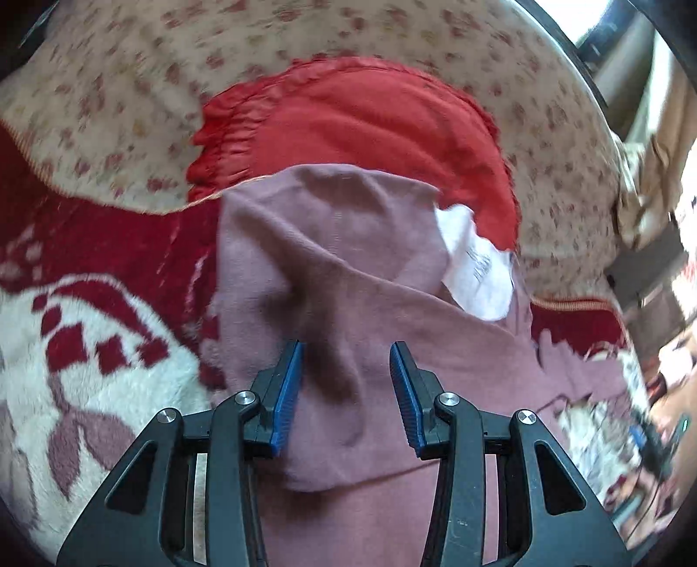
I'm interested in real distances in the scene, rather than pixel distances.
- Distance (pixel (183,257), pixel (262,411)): 13.2 centimeters
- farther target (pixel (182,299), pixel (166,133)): Pixel (166,133)
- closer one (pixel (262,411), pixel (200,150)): Pixel (262,411)
